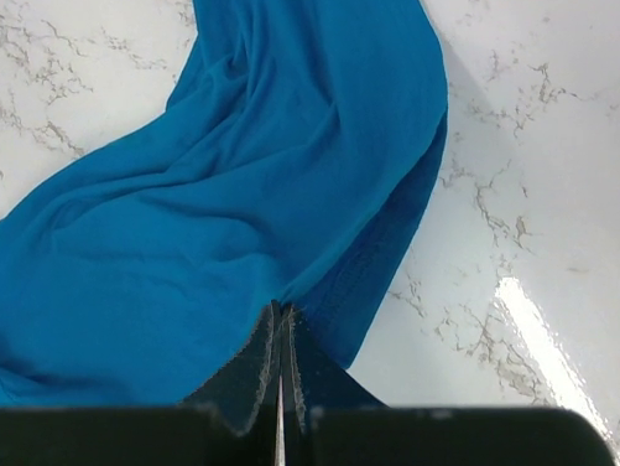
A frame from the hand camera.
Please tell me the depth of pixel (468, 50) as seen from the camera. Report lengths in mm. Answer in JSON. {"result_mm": 323}
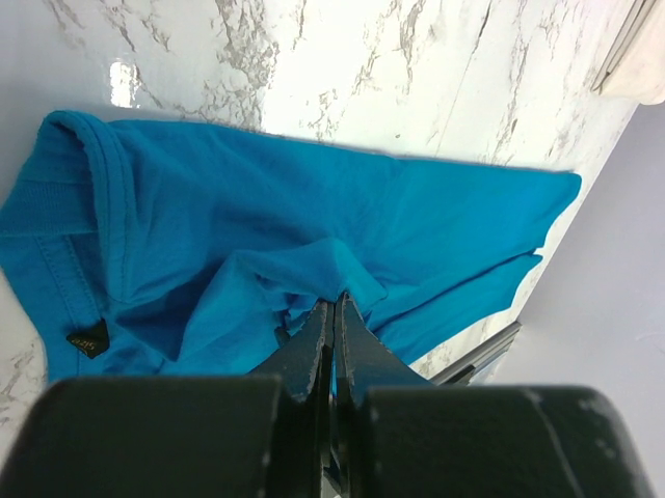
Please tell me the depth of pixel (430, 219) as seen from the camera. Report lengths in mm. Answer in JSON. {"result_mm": 337}
